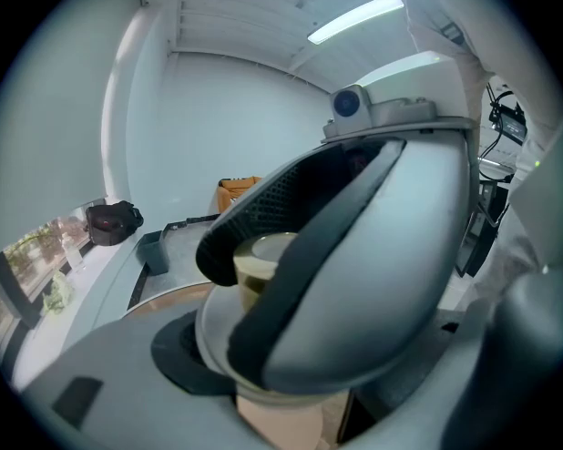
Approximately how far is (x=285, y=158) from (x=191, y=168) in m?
1.667

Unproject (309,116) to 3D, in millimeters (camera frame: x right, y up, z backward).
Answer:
(600, 2374, -2513)

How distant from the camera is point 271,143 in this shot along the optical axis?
2.291 metres

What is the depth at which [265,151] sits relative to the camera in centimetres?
228.8

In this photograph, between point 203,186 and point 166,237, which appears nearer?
point 166,237

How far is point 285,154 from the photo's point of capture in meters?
2.494

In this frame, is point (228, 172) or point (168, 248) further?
point (228, 172)

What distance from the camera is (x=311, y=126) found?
8.547ft

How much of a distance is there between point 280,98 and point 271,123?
0.606 meters

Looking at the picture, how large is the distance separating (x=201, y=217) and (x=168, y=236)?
62.4cm

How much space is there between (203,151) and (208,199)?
0.760 metres

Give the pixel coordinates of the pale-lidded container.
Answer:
(264,258)

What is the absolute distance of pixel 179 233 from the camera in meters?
1.703

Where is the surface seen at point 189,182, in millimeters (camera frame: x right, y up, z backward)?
(-1397, 650, -1833)

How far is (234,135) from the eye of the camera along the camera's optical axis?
1947mm

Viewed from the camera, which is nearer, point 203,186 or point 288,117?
point 203,186

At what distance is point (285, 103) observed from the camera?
2184 mm

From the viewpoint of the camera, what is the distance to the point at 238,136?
1981 millimetres
